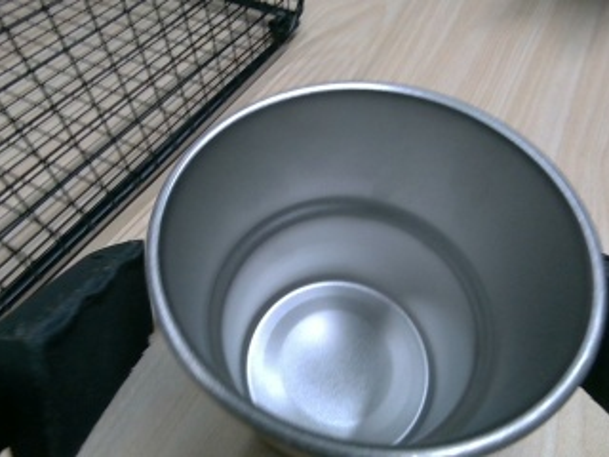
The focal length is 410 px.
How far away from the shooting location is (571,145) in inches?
8.07

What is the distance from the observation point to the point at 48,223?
0.569 ft

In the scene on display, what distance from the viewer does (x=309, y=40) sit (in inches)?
10.26

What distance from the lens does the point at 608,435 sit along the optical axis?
13.0 centimetres

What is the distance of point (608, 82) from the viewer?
234 mm

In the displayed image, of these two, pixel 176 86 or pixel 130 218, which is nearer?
pixel 130 218

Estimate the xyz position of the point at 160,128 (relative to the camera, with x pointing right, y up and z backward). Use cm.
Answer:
(-7.3, 5.1, -21.0)

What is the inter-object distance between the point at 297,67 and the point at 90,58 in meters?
0.124

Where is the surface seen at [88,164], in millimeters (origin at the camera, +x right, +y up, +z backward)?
(-98, 29, -187)

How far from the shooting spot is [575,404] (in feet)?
0.443

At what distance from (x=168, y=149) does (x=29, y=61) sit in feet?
0.426

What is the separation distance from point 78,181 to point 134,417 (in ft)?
0.366

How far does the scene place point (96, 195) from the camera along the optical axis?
183mm

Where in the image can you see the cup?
(349,362)

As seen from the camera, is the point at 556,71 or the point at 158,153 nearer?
the point at 158,153

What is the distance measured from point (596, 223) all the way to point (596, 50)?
0.142 metres

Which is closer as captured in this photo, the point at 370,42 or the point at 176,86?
the point at 176,86

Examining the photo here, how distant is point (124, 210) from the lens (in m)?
0.182
